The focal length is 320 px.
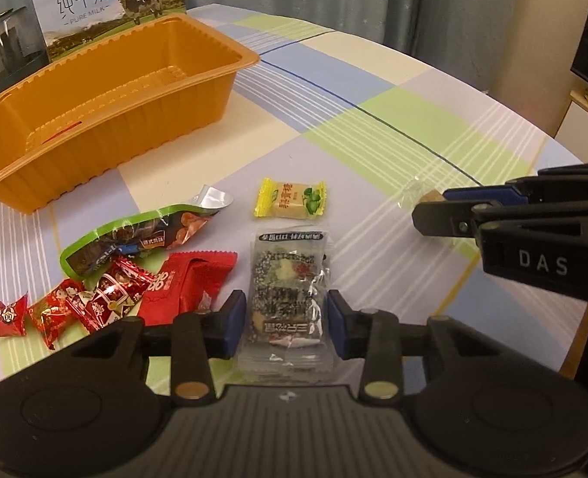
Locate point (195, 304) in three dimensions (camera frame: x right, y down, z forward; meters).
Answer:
(-0.049, 0.033, 0.155)

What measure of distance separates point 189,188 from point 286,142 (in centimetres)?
8.9

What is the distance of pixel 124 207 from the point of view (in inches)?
8.70

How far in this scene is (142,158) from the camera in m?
0.254

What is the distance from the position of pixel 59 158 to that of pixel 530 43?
1.671m

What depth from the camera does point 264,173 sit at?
239 millimetres

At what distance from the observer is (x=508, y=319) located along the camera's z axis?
16.2 cm

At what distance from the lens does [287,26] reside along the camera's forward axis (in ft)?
1.462

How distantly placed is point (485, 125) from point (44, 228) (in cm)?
42.8

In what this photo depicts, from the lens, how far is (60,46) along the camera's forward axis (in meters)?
0.362

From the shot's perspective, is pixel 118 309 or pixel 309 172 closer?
pixel 118 309

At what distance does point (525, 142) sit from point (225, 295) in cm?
32.5

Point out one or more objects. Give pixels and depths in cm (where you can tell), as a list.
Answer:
- worktop (382, 153): 25.1 cm
- red packet (185, 288): 15.3 cm
- orange tray (123, 114): 20.4 cm
- clear sesame-bar packet (288, 292)

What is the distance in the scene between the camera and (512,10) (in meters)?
0.817

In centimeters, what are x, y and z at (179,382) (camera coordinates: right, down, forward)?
(-2.5, 3.2, 6.4)

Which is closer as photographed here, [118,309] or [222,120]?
[118,309]

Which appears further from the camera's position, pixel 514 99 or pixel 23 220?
pixel 514 99

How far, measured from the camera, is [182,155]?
25.4cm
